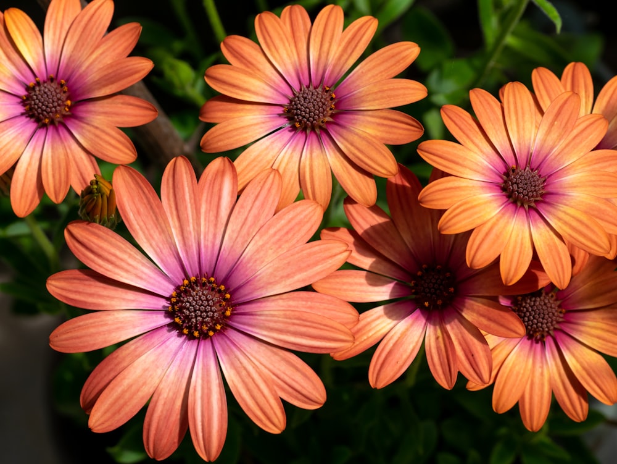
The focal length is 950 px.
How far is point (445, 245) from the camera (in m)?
0.230
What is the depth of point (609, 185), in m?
0.211
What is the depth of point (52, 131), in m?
0.233
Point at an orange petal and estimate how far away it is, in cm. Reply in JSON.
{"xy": [397, 350], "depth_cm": 21.4}
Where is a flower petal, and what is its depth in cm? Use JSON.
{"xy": [182, 210], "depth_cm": 21.5}
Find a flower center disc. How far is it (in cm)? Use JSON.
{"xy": [200, 307], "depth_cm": 22.2}
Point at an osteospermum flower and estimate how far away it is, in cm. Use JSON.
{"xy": [418, 290], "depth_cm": 22.9}
